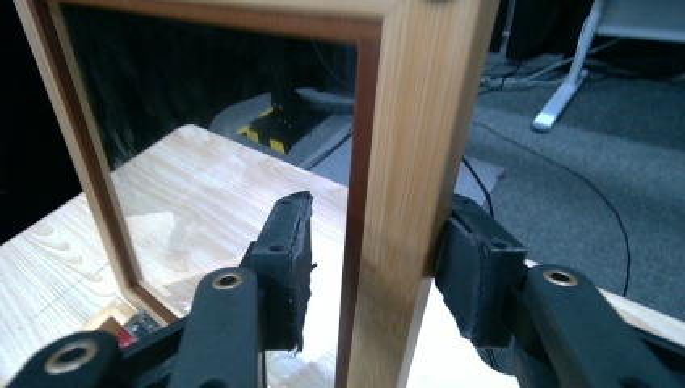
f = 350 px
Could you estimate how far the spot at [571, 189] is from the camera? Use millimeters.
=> 1182
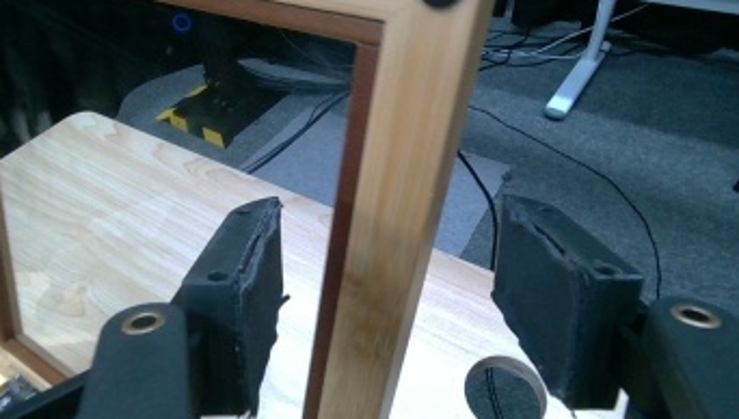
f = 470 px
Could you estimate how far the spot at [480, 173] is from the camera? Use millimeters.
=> 1361
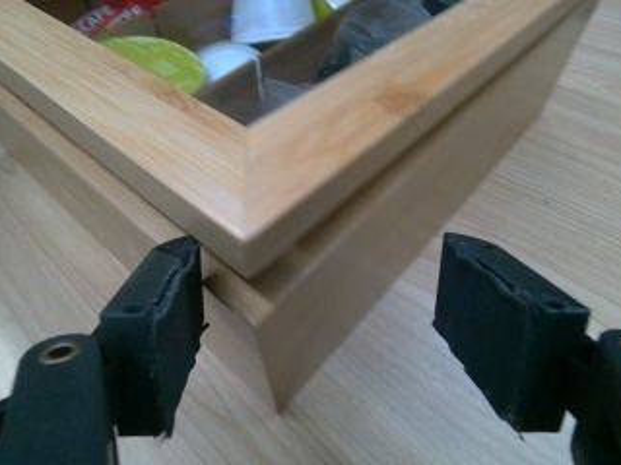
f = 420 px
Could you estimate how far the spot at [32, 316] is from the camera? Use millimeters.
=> 176
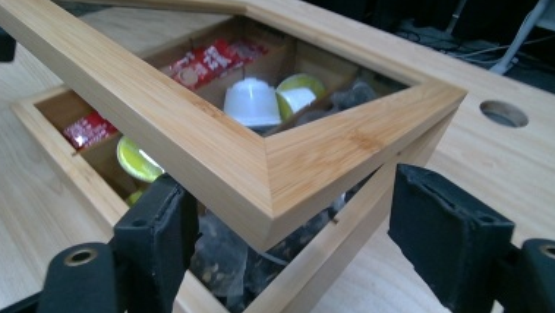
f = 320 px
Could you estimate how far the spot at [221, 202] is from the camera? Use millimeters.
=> 78
